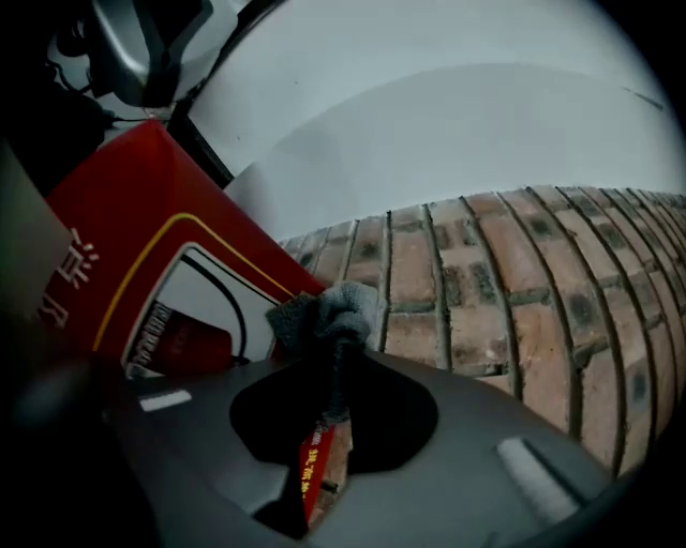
What's the distance to the surface at (200, 310) from the camera position (m)? Return JSON. -> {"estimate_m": 0.051}
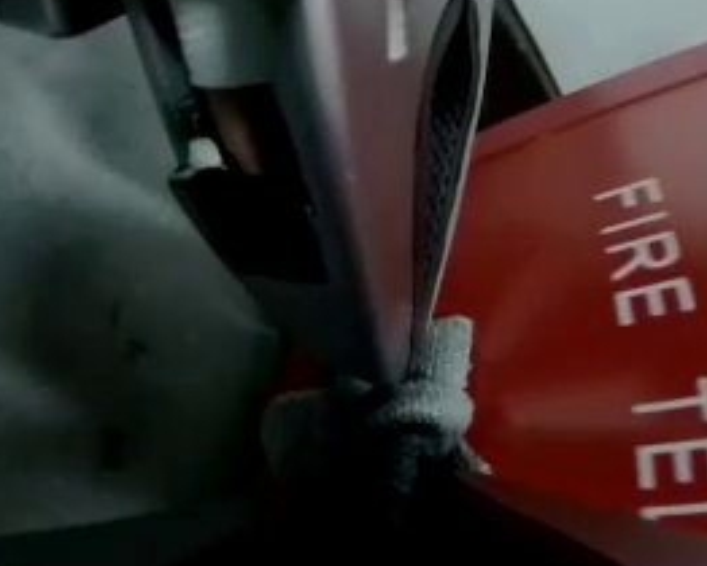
What's the distance to the small grey woven cloth @ (422, 373) from the camera position (m)? Return JSON. -> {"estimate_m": 0.108}
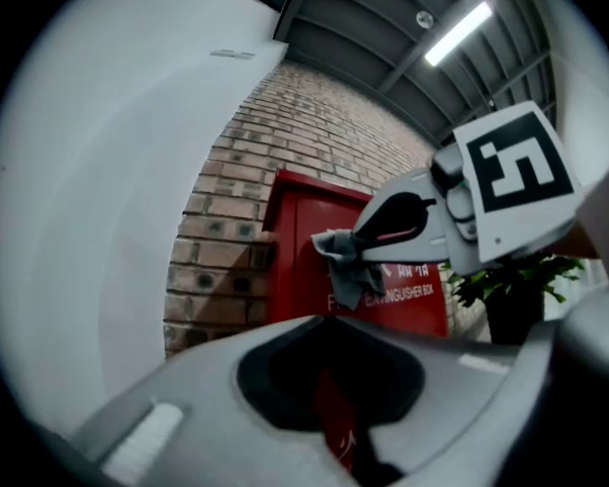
What's the distance to the cloth @ (348, 268) from the camera position (m)? Return JSON. -> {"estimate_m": 0.159}
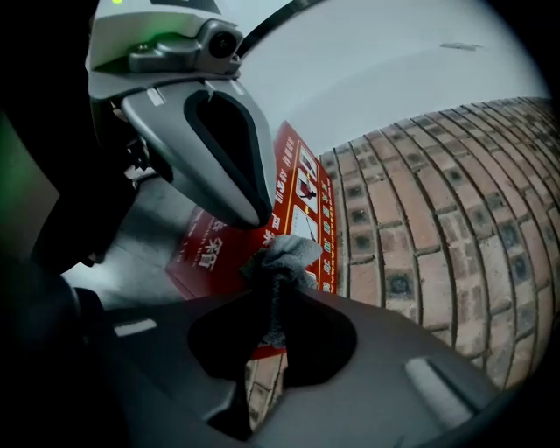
What's the distance to the surface at (159, 236) from the camera position (m)? Return JSON. -> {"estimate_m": 0.455}
